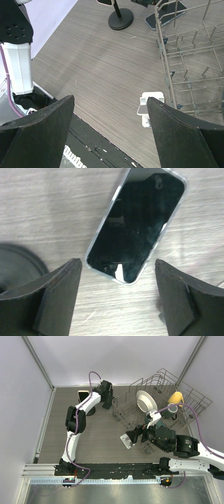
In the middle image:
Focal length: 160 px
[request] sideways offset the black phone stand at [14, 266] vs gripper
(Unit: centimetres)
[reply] 12.6 left
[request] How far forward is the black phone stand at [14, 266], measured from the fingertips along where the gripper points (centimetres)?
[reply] 1.9
